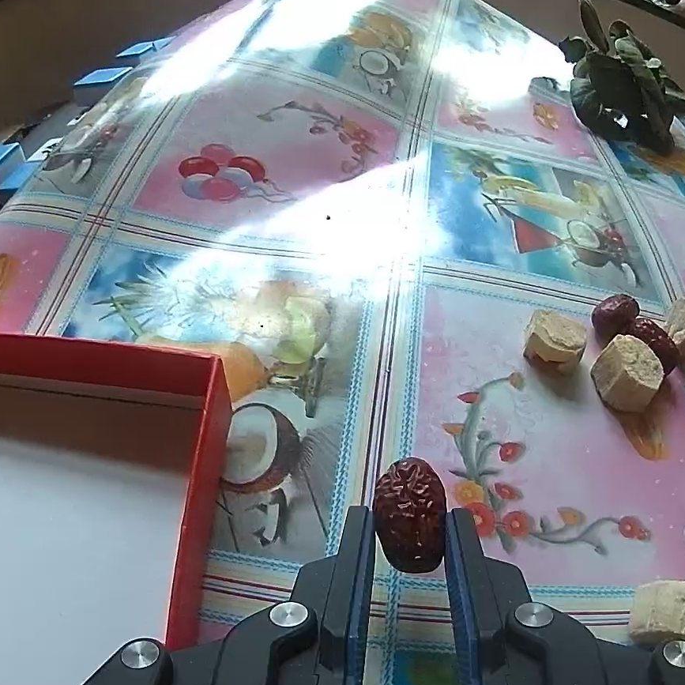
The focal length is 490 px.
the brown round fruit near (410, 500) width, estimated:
1.7 cm.
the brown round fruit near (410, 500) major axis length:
3.0 cm.
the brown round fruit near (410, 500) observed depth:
11.9 cm.
